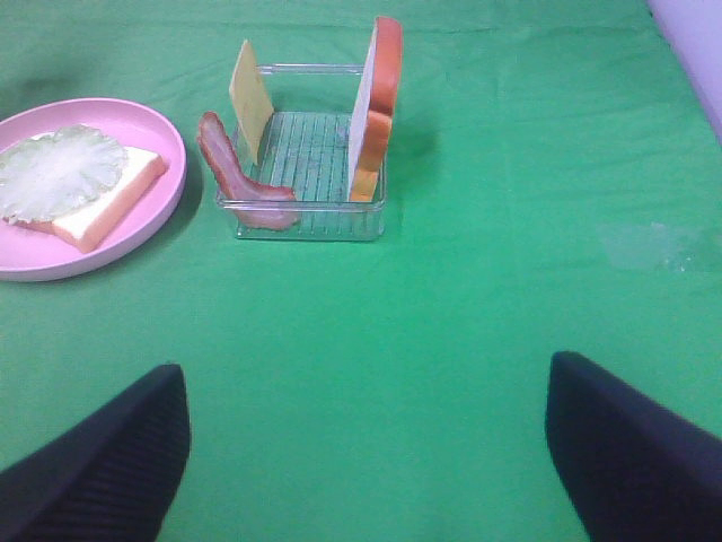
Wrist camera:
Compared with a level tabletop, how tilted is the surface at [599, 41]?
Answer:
0°
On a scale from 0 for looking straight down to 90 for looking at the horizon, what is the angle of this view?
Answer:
37°
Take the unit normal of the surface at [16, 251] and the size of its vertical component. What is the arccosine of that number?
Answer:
1°
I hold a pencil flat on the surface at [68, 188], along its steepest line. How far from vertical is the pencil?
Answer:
78°
